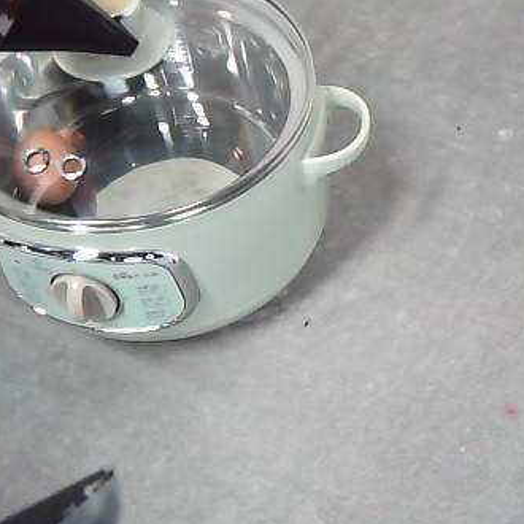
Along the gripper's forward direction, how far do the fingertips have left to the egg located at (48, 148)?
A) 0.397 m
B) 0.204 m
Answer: A
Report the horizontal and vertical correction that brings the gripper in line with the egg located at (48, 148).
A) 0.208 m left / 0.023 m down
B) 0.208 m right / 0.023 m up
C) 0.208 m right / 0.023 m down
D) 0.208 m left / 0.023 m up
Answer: D
